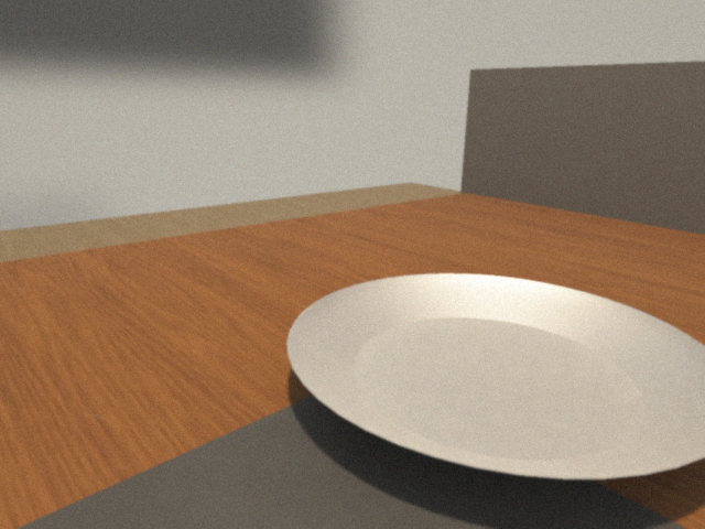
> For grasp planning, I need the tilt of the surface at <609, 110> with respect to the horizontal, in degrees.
~90 degrees
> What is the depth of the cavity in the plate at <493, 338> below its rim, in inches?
~0.9 inches
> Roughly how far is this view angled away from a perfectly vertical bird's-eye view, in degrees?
~73 degrees
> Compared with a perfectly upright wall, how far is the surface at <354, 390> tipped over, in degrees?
~65 degrees
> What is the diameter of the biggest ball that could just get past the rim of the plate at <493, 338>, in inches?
~9.8 inches
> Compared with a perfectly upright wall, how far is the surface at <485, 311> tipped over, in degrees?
~64 degrees
